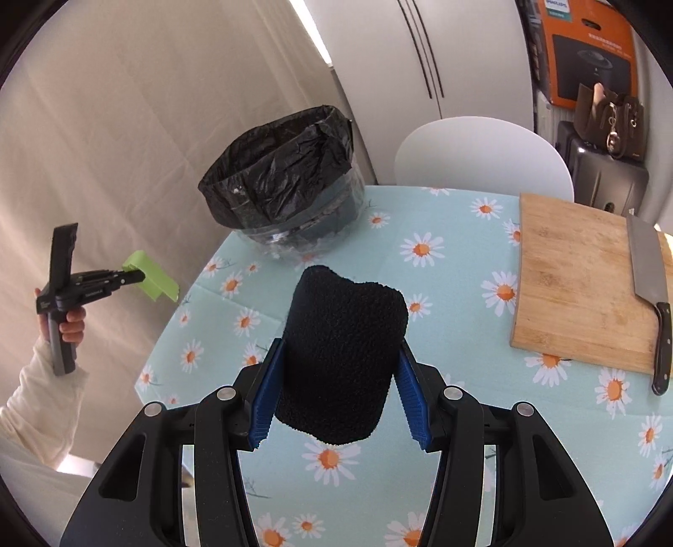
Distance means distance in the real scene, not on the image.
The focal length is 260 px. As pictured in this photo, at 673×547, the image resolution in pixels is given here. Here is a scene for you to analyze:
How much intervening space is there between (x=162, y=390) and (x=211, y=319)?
174 millimetres

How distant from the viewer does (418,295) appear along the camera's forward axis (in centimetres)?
31.0

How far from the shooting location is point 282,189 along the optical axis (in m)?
0.286

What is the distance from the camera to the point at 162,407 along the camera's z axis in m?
0.062

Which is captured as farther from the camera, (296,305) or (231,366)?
(231,366)

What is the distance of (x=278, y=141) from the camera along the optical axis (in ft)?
1.472

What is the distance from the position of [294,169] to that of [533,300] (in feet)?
1.017

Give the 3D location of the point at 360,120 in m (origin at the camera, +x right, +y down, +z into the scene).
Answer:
(0.143, -0.924, 1.294)

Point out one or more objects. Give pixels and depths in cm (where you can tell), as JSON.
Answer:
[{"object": "daisy tablecloth", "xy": [454, 295], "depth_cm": 29.0}, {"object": "white chair", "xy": [484, 156], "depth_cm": 41.4}, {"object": "black sponge-like block", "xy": [345, 345], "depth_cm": 9.6}, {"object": "cleaver", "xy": [650, 295]}, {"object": "wooden cutting board", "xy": [589, 286]}]

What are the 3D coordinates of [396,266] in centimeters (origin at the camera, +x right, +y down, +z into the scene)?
(8.3, -1.7, 34.8)

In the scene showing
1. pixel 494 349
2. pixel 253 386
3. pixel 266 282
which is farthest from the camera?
pixel 266 282

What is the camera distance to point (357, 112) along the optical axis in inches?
49.66

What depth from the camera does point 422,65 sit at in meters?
0.863

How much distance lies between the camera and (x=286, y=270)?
0.428 meters

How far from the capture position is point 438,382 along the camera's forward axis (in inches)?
3.20

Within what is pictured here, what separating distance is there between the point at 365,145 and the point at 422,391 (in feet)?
5.302

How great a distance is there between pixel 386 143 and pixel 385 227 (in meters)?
1.224

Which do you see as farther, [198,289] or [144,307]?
[144,307]
